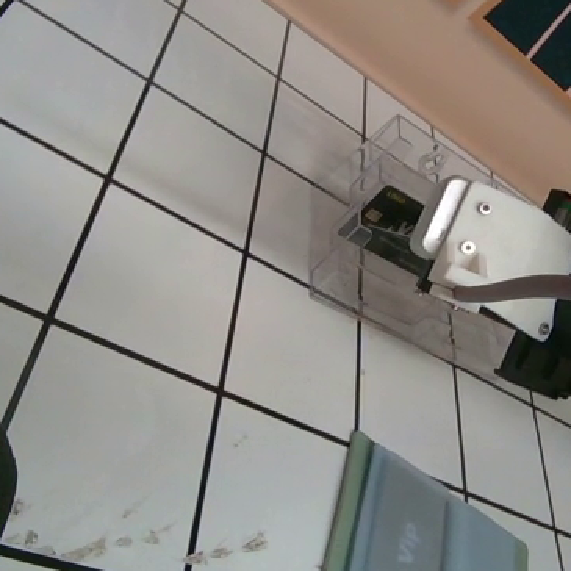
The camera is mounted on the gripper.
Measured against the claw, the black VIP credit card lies right.
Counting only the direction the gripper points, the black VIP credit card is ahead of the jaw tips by 320 mm.
